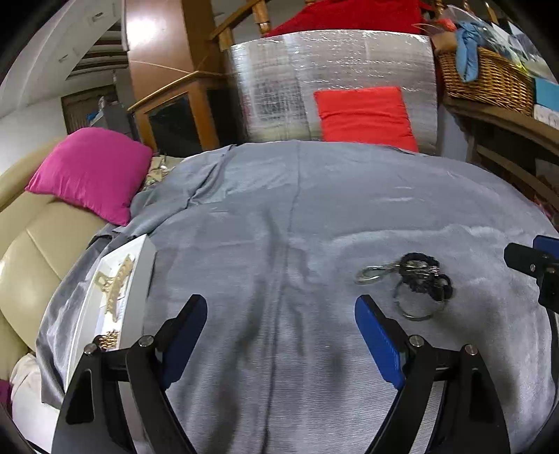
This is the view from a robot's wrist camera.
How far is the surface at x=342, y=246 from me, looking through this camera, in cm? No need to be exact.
Roughly 30 cm.
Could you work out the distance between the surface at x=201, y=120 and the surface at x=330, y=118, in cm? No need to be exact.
Roughly 55 cm.
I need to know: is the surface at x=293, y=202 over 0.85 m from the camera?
No.
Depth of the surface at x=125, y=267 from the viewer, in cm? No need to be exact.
Roughly 31 cm.
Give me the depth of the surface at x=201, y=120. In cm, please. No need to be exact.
Roughly 79 cm.
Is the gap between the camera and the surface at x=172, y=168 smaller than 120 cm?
Yes.
